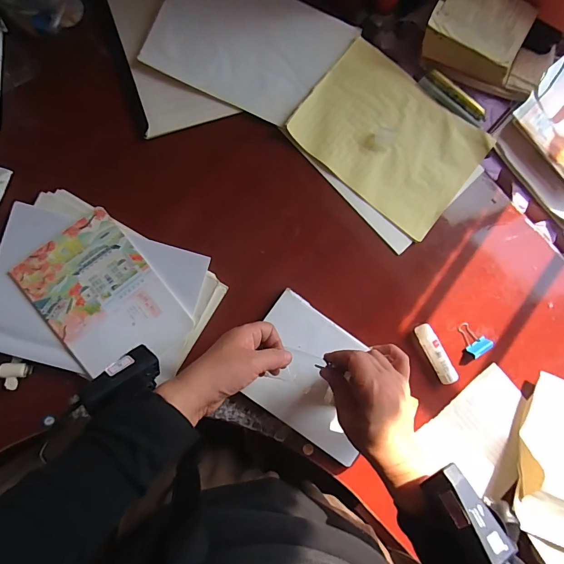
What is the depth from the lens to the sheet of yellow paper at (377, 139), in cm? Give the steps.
Edges: (319, 81), (458, 193)
Physical size across the view ≈ 25.8 cm
Size in the image = √((458 − 319)² + (193 − 81)²) = 179 px
Focal length ≈ 350 px
Distance from the camera = focal length × physical size / size in the image = 350 × 25.8 / 179 = 50.4 cm
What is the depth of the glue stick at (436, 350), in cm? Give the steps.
Edges: (419, 325), (453, 383)
Physical size across the view ≈ 9.4 cm
Size in the image = √((453 − 419)² + (383 − 325)²) = 67 px
Distance from the camera = focal length × physical size / size in the image = 350 × 9.4 / 67 = 49.1 cm
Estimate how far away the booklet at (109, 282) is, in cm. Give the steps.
Edges: (23, 204), (160, 382)
Physical size across the view ≈ 28.8 cm
Size in the image = √((160 − 23)² + (382 − 204)²) = 225 px
Distance from the camera = focal length × physical size / size in the image = 350 × 28.8 / 225 = 44.8 cm
